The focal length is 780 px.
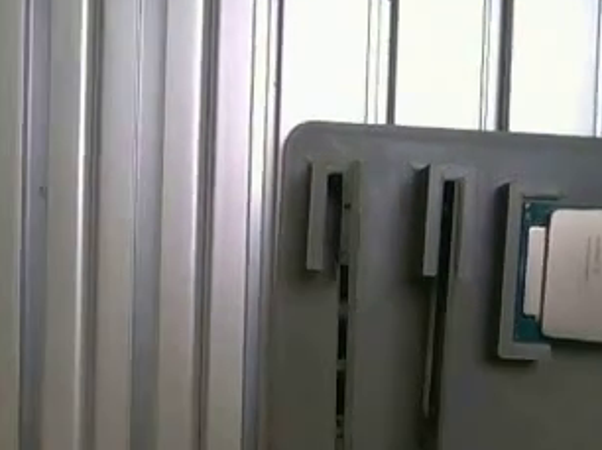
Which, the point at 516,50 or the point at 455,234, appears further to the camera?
the point at 516,50

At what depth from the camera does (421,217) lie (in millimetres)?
263

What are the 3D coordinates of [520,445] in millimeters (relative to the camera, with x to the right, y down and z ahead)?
(75, 75, 261)

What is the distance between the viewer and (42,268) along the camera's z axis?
26.9 cm

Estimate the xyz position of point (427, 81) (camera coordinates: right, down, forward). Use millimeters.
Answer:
(44, -49, 274)

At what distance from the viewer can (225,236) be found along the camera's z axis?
0.270 m

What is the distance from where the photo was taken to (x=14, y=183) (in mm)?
269

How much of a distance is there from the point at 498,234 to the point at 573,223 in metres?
0.024

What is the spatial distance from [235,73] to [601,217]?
13.0 centimetres

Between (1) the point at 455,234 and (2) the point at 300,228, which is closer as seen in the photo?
(1) the point at 455,234

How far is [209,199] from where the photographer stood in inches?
10.67

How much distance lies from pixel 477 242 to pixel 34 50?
16.7cm

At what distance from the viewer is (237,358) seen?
10.52 inches

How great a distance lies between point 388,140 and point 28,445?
0.164 metres

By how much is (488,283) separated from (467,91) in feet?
0.220

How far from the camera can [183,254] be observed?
0.883ft

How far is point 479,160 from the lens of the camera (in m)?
0.265

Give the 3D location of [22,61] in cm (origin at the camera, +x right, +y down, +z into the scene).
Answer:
(-9.7, -5.7, 27.2)

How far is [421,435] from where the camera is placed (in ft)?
0.851

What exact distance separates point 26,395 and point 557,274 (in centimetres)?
18.5

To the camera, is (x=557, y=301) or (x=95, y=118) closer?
(x=557, y=301)
